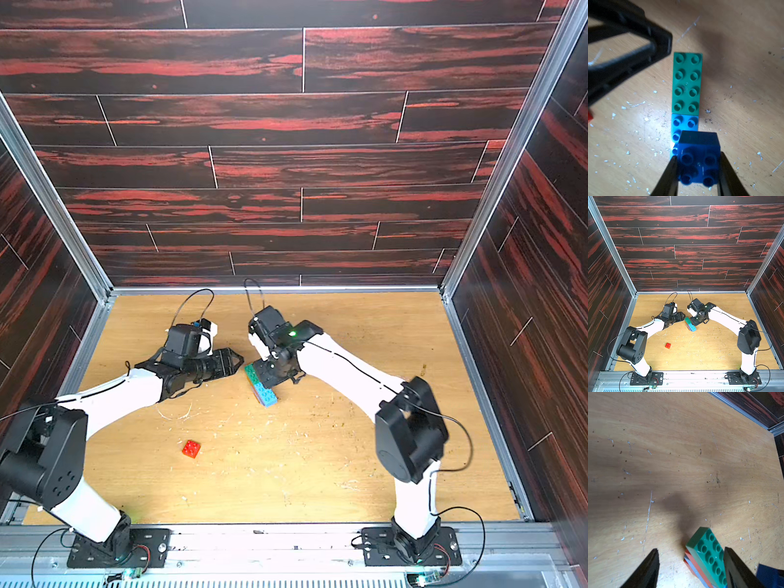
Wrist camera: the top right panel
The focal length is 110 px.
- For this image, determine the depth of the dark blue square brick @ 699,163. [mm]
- Around 77 mm
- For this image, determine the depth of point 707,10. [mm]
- Around 174 mm
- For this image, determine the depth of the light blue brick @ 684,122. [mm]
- Around 126 mm
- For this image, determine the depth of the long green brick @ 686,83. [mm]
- Around 121 mm
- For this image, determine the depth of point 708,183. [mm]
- Around 75 mm
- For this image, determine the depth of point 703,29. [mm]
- Around 179 mm
